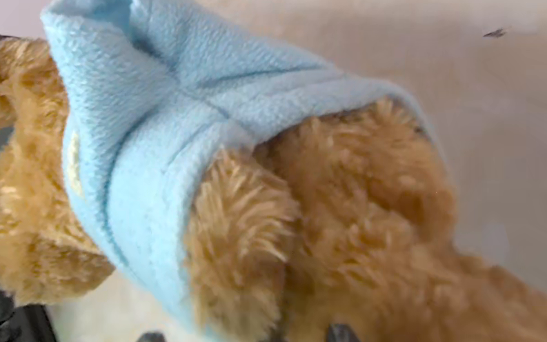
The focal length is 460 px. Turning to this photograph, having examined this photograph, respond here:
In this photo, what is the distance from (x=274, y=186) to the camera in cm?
11.9

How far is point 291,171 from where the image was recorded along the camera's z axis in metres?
0.131

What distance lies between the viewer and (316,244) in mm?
118

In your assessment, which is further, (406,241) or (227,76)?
(227,76)

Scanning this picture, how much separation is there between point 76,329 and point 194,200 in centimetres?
44.6

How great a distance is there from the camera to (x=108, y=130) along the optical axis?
0.437 ft

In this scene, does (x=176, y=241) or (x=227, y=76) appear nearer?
(x=176, y=241)

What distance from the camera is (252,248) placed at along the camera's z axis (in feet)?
0.361

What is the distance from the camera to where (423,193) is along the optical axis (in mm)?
133

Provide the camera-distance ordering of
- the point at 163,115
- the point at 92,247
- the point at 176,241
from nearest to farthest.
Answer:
the point at 176,241 → the point at 163,115 → the point at 92,247

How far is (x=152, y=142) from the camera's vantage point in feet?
0.423

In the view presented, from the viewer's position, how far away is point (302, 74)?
14.6 cm

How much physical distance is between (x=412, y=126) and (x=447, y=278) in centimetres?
4.7

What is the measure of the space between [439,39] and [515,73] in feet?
0.217

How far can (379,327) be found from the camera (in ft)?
0.359

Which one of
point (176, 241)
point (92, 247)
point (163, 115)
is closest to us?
point (176, 241)

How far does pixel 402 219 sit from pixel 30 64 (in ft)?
0.497

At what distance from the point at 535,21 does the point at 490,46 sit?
0.102ft

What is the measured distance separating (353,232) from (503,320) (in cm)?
3.4

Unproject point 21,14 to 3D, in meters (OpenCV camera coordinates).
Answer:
(-0.384, -0.223, 0.652)

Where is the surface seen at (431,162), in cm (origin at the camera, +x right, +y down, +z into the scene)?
(4.5, -0.4, 13.8)

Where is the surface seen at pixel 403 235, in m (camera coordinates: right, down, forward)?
(0.031, 0.014, 0.120)
